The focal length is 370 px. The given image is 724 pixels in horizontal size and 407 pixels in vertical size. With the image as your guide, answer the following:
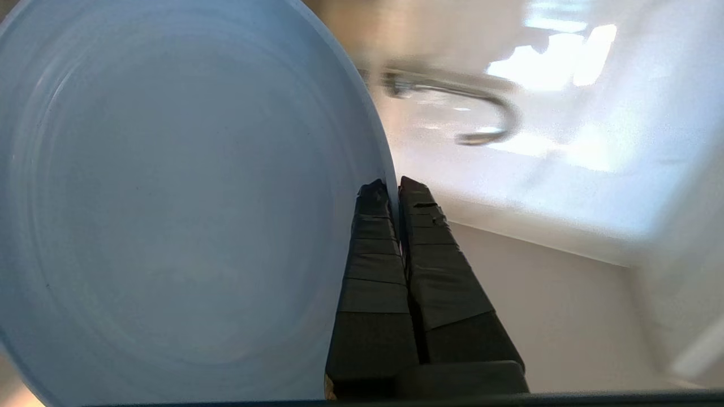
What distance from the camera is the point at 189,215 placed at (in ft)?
0.481

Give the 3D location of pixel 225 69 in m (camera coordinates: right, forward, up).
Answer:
(-0.049, 0.131, 0.050)

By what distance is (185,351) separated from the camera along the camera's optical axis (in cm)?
14.8

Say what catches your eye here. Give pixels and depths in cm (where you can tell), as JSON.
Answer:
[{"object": "blurred faucet", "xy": [483, 96]}, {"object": "light-blue plate", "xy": [170, 204], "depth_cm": 14.6}]

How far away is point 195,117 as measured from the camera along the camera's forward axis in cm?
13.8

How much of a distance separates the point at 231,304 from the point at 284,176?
0.057 metres

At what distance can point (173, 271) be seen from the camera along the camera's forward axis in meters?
0.149

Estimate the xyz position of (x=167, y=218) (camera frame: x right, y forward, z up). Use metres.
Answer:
(-0.079, 0.147, -0.004)

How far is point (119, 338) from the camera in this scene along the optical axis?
14.5cm

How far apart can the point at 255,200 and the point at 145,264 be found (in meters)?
0.055

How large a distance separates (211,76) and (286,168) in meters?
0.043

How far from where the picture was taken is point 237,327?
14.7 centimetres

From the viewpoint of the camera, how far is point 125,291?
0.148 meters

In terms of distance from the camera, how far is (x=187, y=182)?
0.475 ft

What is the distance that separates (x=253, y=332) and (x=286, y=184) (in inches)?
2.41
